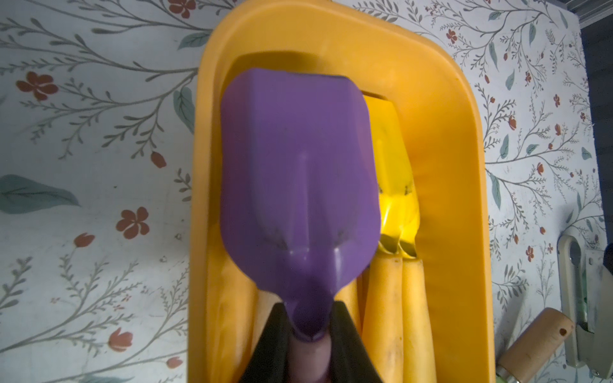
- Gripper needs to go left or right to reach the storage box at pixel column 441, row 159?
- Right
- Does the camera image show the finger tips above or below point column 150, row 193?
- Below
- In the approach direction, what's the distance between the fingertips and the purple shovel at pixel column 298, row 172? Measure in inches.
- 0.6 inches
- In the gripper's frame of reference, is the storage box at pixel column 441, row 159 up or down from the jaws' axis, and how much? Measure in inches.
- Up by 1.5 inches
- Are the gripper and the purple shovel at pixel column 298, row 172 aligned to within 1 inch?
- Nope
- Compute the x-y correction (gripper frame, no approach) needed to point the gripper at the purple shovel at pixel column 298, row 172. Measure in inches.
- Left by 0.1 inches / up by 2.2 inches
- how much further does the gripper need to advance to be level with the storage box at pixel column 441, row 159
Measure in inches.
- 3.3 inches
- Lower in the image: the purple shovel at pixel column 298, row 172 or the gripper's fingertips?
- The gripper's fingertips
